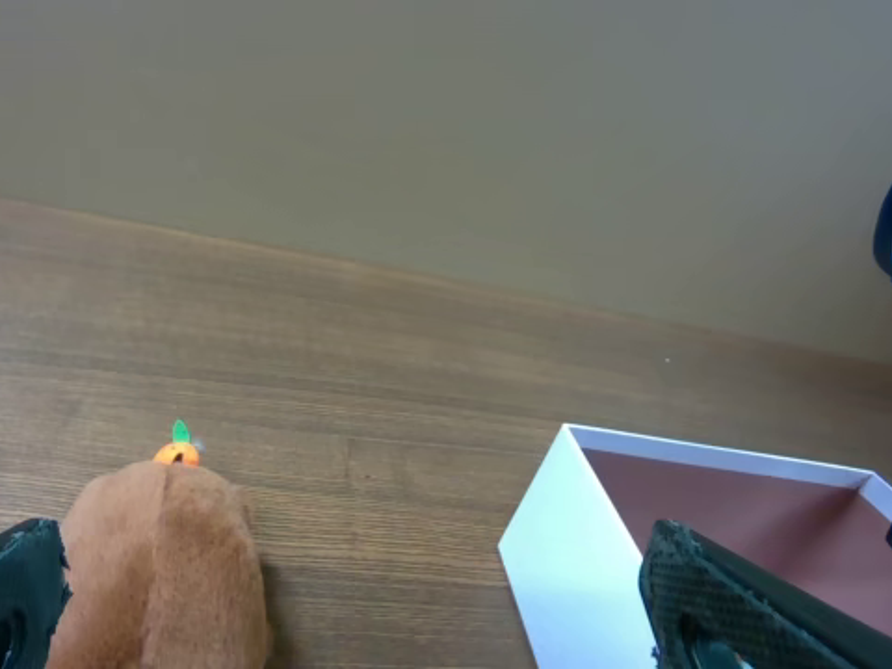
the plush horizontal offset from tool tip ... left by 5.9 cm
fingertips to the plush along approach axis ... 6.2 cm
